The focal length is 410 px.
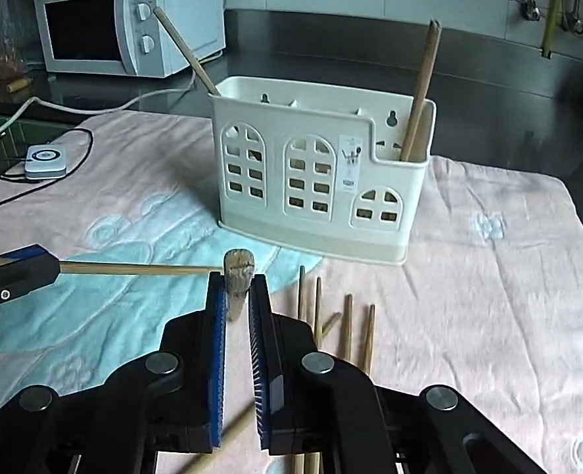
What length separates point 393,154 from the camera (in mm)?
360

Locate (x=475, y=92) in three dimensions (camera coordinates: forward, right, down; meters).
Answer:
(0.848, 0.448, -0.323)

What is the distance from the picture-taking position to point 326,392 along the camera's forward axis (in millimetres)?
78

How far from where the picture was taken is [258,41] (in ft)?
3.436

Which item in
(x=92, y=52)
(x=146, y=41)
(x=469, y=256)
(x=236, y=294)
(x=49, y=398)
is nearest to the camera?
(x=49, y=398)

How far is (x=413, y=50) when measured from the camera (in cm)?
94.2

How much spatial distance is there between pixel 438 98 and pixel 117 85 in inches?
28.57

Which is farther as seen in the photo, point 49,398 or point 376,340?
point 376,340

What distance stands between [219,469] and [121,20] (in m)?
0.862

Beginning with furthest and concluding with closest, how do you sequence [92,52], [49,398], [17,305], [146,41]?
[92,52], [146,41], [17,305], [49,398]

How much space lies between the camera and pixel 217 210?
443mm

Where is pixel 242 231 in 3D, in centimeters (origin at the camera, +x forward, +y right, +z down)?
(40.7, -5.0, -0.5)

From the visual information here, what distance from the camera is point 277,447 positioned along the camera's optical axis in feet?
0.242

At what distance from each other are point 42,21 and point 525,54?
1289 mm

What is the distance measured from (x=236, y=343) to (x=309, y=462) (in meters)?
0.114

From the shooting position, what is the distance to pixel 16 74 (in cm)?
93.8

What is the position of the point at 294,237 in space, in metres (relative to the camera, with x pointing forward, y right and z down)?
(0.386, 0.003, 0.000)

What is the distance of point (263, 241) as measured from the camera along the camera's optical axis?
0.401 m

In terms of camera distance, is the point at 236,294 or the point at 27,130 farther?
the point at 27,130

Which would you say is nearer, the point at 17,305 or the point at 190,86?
the point at 17,305

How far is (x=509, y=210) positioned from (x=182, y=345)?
46.9 cm

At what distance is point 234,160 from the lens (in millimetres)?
359

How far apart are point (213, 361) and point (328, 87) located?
316 mm
